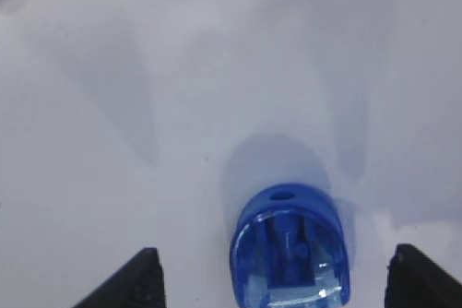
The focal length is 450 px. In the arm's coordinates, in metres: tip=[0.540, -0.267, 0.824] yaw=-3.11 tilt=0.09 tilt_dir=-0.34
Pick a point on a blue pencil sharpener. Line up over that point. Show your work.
Blue pencil sharpener: at (289, 254)
Spot straight below the gripper: (274, 233)
Gap right in the picture ≈ 0.004 m
Gap up in the picture ≈ -0.007 m
Picture right, in the arm's axes = (cos(yaw), sin(yaw)) = (cos(-3.11), sin(-3.11)) = (-1.000, -0.032)
Picture up, in the arm's axes = (-sin(yaw), cos(yaw)) = (0.032, -1.000)
Move = gap right · picture right + gap up · picture up = 0.004 · (-1.000, -0.032) + (-0.007) · (0.032, -1.000) = (-0.004, 0.007) m
New position = tip + move = (0.540, -0.267) + (-0.004, 0.007) = (0.536, -0.260) m
Length of the move = √((-0.004)² + 0.007²) = 0.008 m
Lined up before the move (within 0.02 m)? 0.008 < 0.02, so yes
